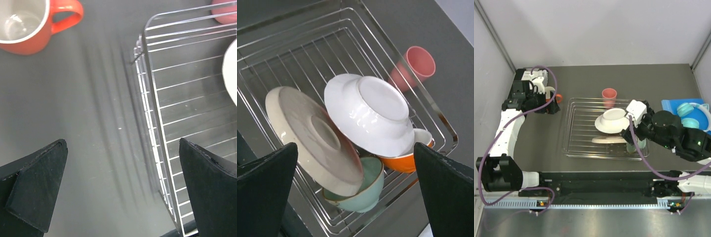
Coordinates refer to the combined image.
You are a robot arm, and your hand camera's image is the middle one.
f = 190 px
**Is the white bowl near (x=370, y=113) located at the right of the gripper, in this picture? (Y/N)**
Y

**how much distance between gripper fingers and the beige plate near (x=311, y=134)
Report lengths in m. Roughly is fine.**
0.13

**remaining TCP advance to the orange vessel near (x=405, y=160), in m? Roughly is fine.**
0.08

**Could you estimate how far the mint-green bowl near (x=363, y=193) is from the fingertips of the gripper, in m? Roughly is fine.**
0.17

